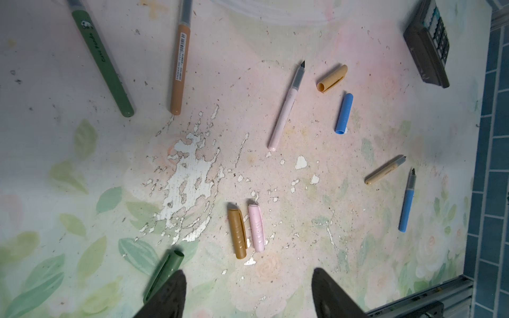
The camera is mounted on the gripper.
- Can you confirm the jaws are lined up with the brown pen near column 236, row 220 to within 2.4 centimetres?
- no
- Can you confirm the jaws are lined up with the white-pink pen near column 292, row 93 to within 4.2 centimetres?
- no
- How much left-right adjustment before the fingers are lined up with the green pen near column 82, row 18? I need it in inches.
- The lateral move that lines the hand up with the green pen near column 82, row 18 is 5.2 inches left.
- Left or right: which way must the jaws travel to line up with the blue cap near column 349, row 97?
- The blue cap near column 349, row 97 lies to the gripper's right.
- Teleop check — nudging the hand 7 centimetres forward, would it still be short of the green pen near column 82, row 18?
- yes
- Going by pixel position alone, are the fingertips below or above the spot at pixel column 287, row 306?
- In the camera image, the fingertips are above the spot at pixel column 287, row 306.
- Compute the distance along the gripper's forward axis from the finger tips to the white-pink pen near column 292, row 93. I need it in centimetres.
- The remaining forward travel before the fingers are even with the white-pink pen near column 292, row 93 is 18.5 centimetres.
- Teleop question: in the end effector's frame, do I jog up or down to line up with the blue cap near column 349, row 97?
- For pointing at the blue cap near column 349, row 97, the required vertical shift in the gripper's own frame is up.
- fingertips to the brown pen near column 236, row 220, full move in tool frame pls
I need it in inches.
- The hand-frame displacement from the fingertips to the brown pen near column 236, row 220 is 0.5 inches left, 2.0 inches down and 4.0 inches forward.
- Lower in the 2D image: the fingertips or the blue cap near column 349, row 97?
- In the 2D image, the fingertips appear lower than the blue cap near column 349, row 97.
